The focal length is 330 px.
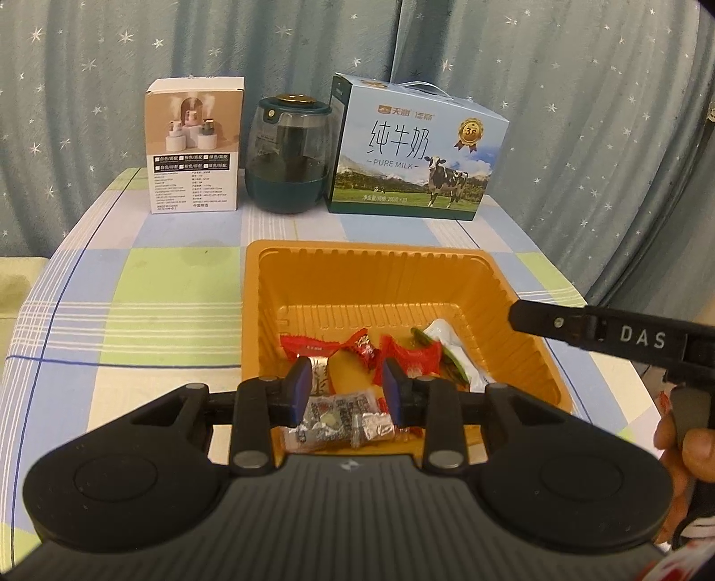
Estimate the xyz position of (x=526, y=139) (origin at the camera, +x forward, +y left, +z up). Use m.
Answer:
(0.701, -0.450, 0.362)

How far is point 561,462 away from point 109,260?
0.45 m

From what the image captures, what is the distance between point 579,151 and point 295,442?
1.09m

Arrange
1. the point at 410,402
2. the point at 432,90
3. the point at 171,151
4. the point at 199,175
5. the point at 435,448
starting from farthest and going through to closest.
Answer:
the point at 432,90
the point at 199,175
the point at 171,151
the point at 410,402
the point at 435,448

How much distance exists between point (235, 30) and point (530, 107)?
0.68 m

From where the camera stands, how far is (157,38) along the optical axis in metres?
0.41

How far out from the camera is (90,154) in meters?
0.52

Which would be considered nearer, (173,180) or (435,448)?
(435,448)

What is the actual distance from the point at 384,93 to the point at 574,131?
2.396 ft

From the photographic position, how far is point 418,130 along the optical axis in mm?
446

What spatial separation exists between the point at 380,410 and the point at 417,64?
650 millimetres

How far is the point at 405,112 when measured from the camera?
0.42 m

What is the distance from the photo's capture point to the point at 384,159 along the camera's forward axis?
468 millimetres

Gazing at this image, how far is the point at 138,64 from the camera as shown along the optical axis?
0.43 m

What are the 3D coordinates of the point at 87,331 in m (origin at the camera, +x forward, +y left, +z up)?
(0.261, 0.268, -0.051)

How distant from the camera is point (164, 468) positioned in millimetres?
51

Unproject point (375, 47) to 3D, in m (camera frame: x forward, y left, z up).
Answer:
(0.472, -0.047, 0.407)

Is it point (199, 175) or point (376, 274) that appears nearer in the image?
point (376, 274)

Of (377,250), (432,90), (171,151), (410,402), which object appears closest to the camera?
(410,402)

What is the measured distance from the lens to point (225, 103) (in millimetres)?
360

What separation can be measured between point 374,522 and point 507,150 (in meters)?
0.87

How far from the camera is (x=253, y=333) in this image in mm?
236

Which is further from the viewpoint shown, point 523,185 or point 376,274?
point 523,185
